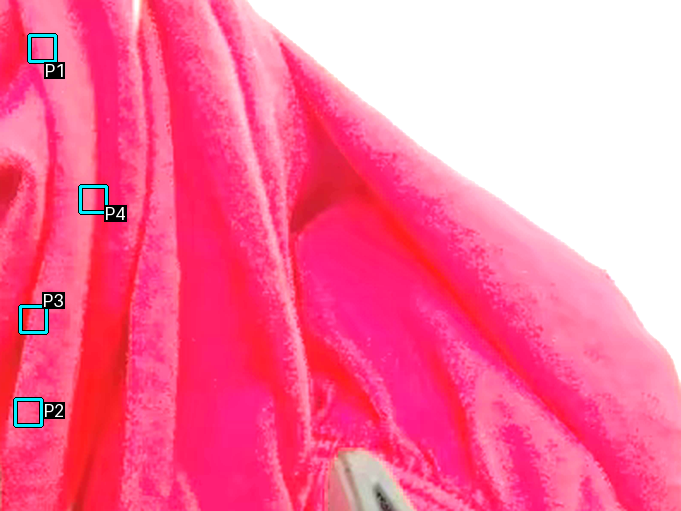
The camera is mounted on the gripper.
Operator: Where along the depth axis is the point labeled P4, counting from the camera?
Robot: I'd estimate 10.5 centimetres.
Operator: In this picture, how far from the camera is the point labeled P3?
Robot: The point labeled P3 sits about 10.0 centimetres away.
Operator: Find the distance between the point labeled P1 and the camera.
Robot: The camera is 10.5 centimetres from the point labeled P1.
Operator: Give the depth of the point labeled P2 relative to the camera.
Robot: Its depth is about 9.9 centimetres.
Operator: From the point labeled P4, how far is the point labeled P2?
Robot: Best guess: 2.8 centimetres.
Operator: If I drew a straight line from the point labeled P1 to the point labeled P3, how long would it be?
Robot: approx 3.4 centimetres
